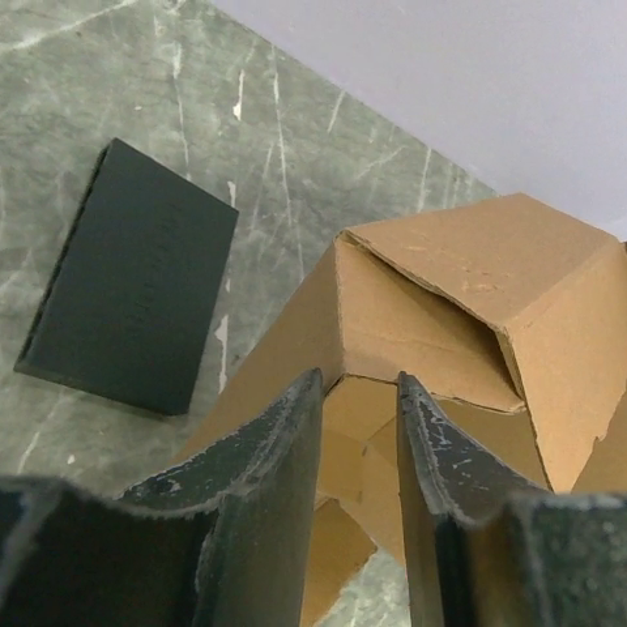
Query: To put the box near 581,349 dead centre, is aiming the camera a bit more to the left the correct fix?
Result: no
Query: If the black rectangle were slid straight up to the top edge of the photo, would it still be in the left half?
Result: yes
